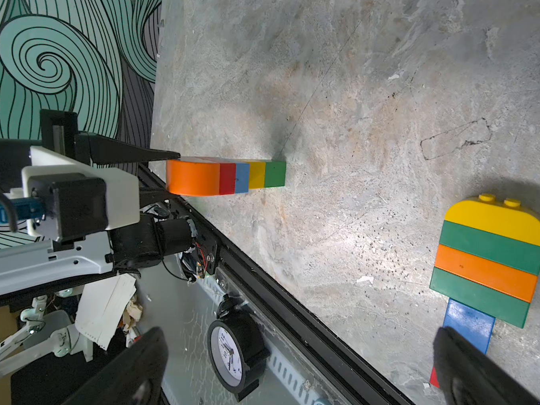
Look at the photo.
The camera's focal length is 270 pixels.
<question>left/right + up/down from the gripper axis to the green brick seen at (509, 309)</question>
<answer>Move 154 millimeters to the right and 71 millimeters down.</answer>
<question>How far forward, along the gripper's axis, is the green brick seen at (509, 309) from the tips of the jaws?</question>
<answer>78 millimeters in the pointing direction.</answer>
